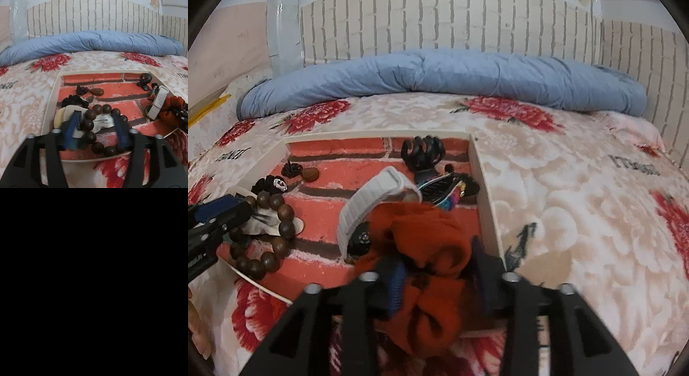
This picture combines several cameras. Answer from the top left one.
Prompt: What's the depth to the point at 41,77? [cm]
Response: ~30 centimeters

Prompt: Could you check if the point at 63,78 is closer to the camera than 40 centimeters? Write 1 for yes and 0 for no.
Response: 1

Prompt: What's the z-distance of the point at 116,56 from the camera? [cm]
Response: ~49 centimeters

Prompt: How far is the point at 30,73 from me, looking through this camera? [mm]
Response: ~340 millimeters

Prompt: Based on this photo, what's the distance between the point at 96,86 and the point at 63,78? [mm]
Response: ~106 millimeters

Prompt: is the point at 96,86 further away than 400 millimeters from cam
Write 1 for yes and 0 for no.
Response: 0

